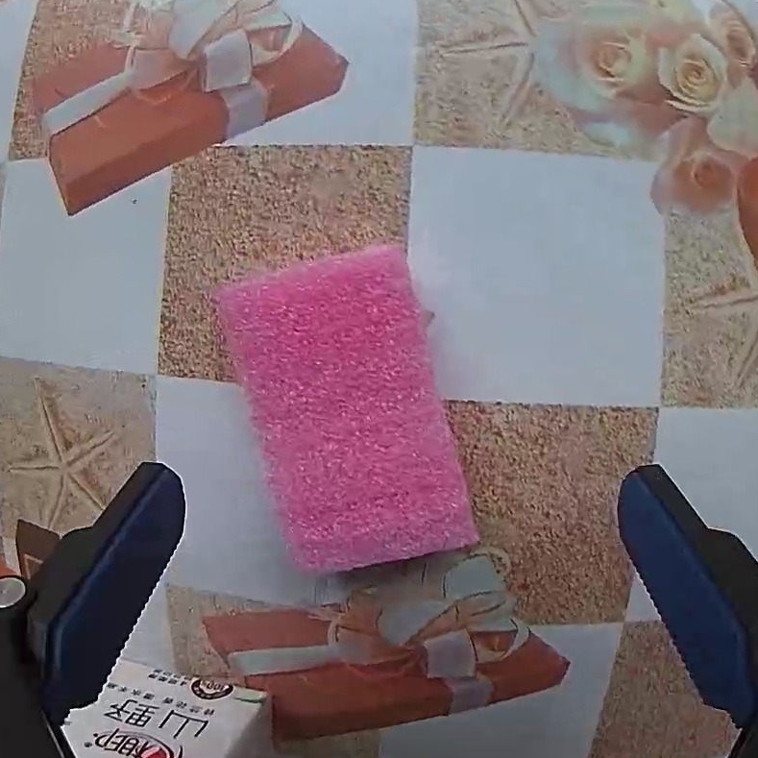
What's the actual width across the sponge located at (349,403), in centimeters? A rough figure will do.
5 centimeters
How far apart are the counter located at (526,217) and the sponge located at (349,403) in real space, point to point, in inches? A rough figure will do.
3 inches
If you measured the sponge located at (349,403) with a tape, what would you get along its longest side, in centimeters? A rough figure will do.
8 centimeters
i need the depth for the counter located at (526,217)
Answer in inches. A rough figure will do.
6 inches
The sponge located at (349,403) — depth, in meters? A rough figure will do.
0.14 meters
